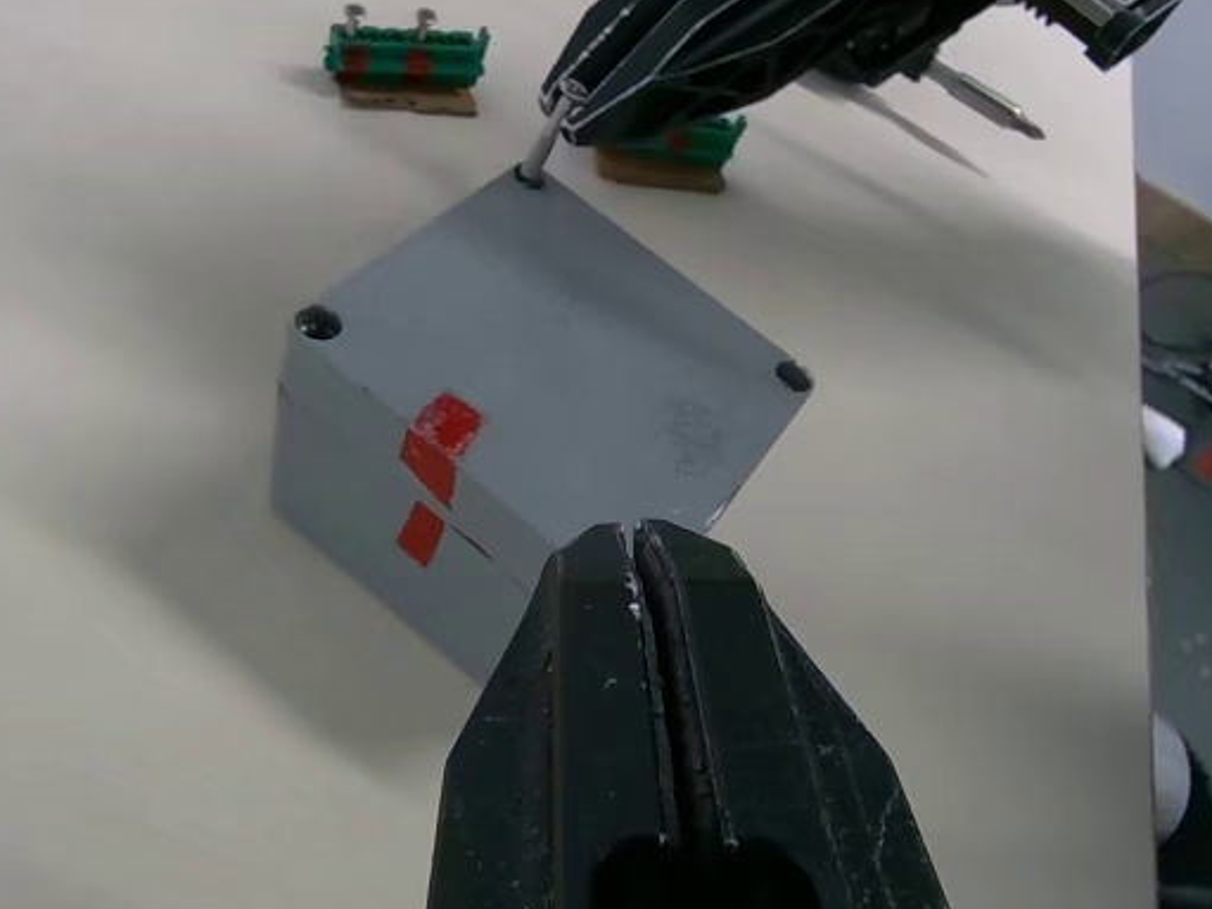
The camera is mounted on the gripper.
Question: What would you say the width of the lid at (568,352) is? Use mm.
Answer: Approx. 75mm

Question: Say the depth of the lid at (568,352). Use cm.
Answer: Approx. 16.9cm

